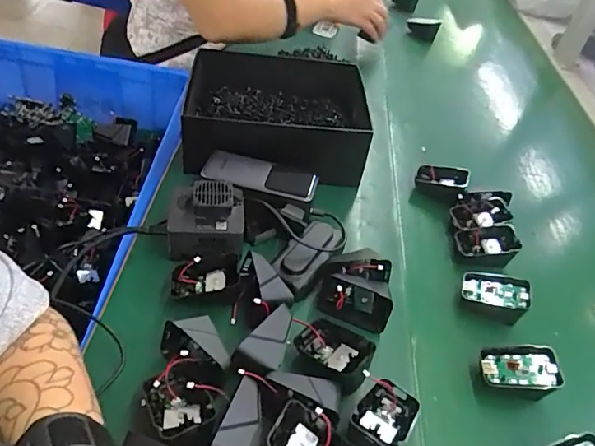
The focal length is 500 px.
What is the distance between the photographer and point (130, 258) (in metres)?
0.530

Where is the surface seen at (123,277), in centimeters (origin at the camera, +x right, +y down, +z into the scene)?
(-17.8, 5.6, 51.3)

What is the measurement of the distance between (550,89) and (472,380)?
93.0 centimetres

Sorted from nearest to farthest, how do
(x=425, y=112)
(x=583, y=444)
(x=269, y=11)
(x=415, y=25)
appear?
(x=583, y=444)
(x=269, y=11)
(x=415, y=25)
(x=425, y=112)

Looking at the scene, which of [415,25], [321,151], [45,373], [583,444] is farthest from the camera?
[415,25]

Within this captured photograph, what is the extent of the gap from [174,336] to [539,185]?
1139 mm

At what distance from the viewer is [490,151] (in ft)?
4.461

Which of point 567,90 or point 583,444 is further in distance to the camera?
point 567,90

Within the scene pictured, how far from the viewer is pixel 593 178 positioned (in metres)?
1.172

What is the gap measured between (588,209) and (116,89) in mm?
1105

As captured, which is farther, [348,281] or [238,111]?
[238,111]

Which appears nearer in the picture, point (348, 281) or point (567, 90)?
point (348, 281)

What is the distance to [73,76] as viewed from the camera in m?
0.901

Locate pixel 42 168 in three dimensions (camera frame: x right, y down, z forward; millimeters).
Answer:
(-400, -86, 784)

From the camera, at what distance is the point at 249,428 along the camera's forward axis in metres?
0.373

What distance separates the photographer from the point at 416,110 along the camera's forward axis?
1321 millimetres

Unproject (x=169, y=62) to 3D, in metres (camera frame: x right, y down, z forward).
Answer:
(-0.241, -0.302, 0.941)

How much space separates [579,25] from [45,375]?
47.18 inches

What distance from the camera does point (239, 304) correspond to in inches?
19.37

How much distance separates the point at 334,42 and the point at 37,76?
57.2 centimetres

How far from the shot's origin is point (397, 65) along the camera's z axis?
4.100ft

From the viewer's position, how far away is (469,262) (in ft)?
1.922

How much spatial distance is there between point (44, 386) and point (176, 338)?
0.149 metres
